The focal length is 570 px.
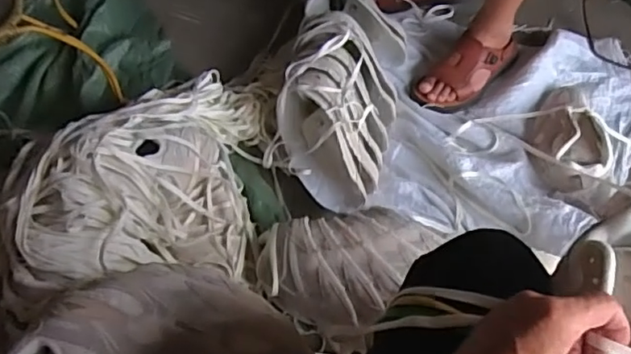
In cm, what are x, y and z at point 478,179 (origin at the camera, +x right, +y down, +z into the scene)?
(30.5, 0.3, 105.6)

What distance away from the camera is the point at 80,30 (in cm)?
152.9

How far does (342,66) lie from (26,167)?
568 millimetres

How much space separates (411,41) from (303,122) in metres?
0.35

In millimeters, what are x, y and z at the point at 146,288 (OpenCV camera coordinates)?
(-188, 124, 677)

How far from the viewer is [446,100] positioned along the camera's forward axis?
3.956ft

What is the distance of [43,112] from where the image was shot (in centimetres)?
154.4

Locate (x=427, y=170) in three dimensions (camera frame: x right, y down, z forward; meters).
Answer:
(0.227, -0.013, 1.144)

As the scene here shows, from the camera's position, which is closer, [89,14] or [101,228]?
[101,228]

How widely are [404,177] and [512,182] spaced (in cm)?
20.8

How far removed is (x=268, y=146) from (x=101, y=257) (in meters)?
0.49

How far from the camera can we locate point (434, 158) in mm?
1151

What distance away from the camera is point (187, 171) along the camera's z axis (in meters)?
0.98

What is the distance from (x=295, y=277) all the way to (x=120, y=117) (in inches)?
16.61

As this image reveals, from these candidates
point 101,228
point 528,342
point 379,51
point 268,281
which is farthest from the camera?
point 379,51

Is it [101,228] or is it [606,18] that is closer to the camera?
[101,228]

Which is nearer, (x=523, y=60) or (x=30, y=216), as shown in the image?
(x=30, y=216)

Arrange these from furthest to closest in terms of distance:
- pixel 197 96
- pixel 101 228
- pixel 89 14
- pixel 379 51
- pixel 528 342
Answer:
pixel 89 14, pixel 379 51, pixel 197 96, pixel 101 228, pixel 528 342

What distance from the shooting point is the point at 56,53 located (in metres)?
1.59

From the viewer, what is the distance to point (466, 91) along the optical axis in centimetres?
120.3

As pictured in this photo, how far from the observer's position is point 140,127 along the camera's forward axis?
1.00 meters

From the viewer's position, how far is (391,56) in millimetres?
1283

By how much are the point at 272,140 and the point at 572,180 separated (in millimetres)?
594
